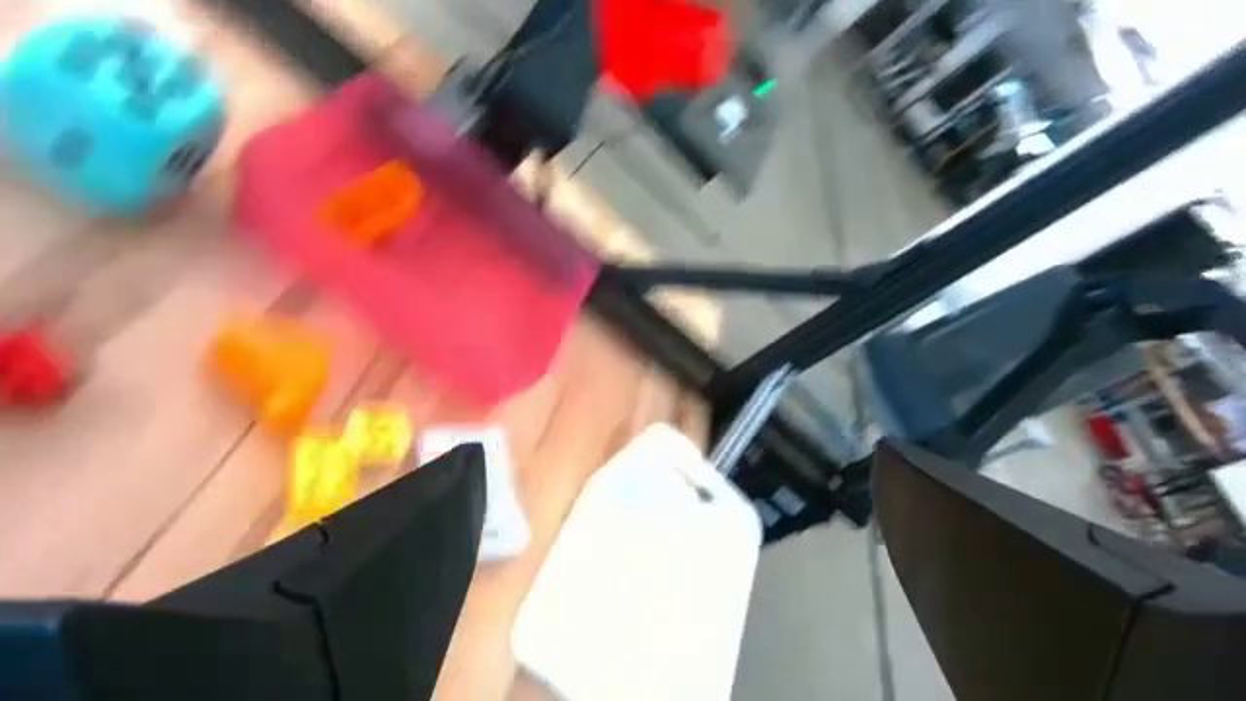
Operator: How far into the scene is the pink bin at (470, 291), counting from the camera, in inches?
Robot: 22 inches
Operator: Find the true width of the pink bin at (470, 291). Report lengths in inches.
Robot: 10 inches
